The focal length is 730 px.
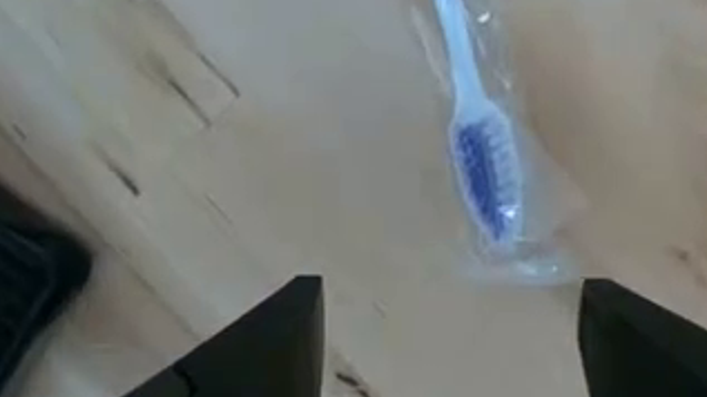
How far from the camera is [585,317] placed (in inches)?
4.03

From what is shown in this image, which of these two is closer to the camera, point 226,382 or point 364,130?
point 226,382

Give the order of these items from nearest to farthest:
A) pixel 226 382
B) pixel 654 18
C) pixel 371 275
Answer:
pixel 226 382 → pixel 654 18 → pixel 371 275

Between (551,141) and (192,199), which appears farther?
(192,199)

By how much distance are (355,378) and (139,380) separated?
0.058 metres

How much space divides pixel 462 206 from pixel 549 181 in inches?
0.79

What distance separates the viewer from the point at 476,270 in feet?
0.547

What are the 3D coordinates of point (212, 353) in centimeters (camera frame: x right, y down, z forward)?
(-1.5, 1.7, 8.0)

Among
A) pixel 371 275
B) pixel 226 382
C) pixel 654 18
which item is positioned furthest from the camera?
pixel 371 275

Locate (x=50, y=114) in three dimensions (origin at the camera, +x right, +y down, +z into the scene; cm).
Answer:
(-7.5, -2.1, 18.1)

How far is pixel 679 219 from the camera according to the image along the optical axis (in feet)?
0.506

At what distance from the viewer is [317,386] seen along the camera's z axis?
0.100 metres

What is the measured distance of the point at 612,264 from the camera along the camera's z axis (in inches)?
6.28

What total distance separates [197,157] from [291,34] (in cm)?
3.8

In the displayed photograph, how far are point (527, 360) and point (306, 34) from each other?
0.091m

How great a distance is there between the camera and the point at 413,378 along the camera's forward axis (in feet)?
0.578

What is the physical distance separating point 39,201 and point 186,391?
0.134m

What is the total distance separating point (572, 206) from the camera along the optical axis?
159 millimetres

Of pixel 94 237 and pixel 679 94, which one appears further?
pixel 94 237

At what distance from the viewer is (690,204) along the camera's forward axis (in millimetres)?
153

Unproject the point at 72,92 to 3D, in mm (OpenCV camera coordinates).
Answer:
(-68, -26, 179)

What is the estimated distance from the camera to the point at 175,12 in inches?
6.63

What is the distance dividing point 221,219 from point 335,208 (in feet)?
0.094
